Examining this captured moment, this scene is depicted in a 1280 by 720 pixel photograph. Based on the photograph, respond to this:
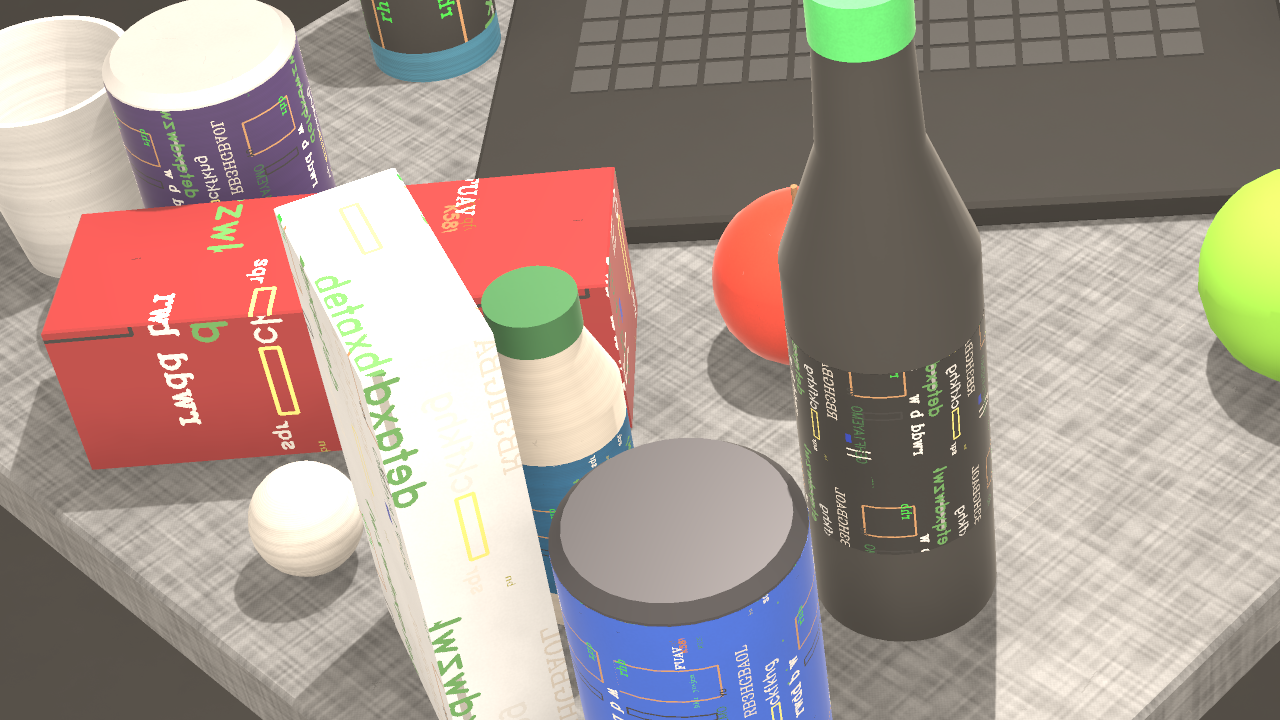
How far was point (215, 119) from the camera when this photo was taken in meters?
0.878

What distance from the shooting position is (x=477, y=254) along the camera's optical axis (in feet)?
2.780

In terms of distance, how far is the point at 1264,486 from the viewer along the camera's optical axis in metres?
0.805

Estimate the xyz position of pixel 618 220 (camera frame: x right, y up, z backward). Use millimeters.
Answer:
(-8, 51, -877)

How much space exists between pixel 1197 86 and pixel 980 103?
8.7 cm

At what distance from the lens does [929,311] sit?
2.254ft

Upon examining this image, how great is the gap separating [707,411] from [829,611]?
11.2 centimetres

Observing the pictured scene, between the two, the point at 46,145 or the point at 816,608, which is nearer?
the point at 816,608

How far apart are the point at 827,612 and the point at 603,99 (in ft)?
1.001

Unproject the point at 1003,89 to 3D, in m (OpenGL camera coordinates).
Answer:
(0.149, 0.111, -0.979)

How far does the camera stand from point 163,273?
863mm

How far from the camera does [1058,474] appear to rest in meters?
0.822

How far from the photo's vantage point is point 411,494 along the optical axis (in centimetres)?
66.8

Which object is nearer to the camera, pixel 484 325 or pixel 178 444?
pixel 484 325

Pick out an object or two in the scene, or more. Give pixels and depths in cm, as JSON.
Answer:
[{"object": "bottle", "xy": [886, 342], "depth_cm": 69.1}, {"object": "cup", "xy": [63, 145], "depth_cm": 93.1}]

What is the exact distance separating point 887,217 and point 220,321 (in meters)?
0.274

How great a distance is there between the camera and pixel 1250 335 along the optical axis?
31.88 inches

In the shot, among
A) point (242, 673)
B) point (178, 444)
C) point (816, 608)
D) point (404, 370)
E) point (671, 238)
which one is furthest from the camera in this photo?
point (671, 238)
